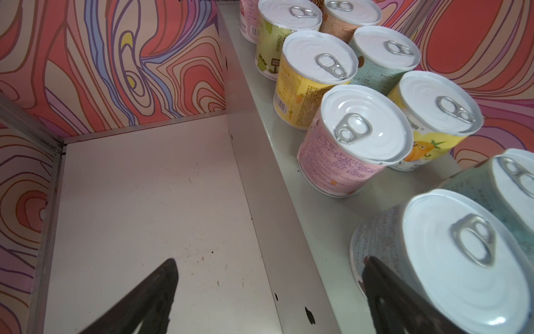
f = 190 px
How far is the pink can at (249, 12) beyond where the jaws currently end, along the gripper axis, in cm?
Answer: 25.3
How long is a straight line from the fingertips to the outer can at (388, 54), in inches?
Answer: 9.0
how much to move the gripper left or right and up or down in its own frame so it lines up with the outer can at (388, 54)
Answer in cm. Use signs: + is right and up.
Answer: (13.0, 9.5)
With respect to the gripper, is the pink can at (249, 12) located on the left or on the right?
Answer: left
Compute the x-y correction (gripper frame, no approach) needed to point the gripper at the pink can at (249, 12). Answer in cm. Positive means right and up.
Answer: (-2.3, 14.6)
